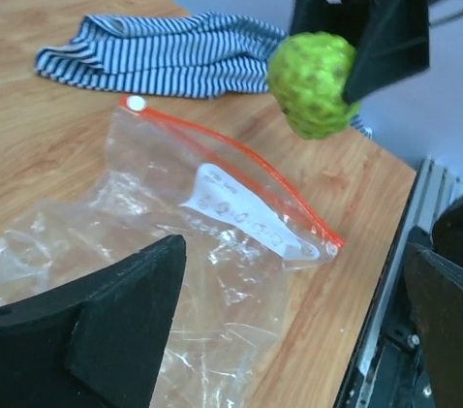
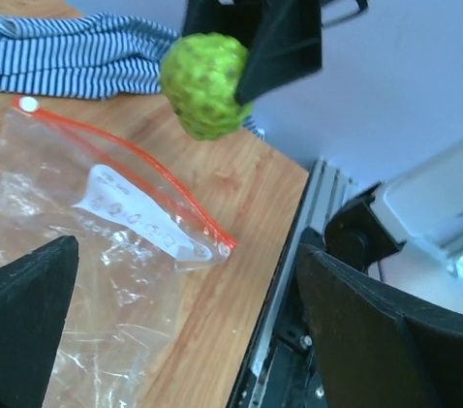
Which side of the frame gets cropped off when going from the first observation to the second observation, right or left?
left

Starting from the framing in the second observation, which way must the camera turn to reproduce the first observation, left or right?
left

